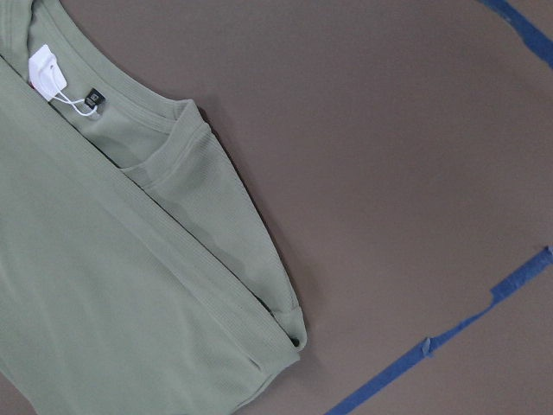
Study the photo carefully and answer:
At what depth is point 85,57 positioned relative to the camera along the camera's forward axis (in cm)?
31.8

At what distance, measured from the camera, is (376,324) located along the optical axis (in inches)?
11.20

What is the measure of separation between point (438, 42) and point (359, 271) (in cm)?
15.5

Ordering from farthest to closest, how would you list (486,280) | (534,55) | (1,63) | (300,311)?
(1,63), (300,311), (486,280), (534,55)

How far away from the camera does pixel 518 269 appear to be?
25.0cm

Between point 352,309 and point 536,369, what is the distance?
4.75 inches

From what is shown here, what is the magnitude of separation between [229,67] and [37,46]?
16.9 centimetres

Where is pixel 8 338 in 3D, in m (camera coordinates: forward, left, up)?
(0.414, 0.281, -0.138)

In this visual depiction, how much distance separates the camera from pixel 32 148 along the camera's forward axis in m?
0.355

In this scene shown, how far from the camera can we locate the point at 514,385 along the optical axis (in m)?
0.262

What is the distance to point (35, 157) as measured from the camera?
35.7 cm

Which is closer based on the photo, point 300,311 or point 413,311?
point 413,311

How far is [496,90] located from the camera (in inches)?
9.31

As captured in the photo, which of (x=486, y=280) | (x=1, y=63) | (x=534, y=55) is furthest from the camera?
(x=1, y=63)

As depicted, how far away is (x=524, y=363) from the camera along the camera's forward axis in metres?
0.258

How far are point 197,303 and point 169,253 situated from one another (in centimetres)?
4.6

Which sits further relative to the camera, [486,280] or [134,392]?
[134,392]

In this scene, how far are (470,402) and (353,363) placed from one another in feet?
0.266

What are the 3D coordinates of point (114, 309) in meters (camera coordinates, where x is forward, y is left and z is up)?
(0.358, 0.146, -0.092)

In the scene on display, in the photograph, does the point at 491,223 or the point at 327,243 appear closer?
the point at 491,223

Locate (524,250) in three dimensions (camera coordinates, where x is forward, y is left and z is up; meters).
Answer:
(0.247, -0.152, -0.027)

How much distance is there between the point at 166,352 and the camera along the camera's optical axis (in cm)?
34.6

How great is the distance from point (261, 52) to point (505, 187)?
181 mm
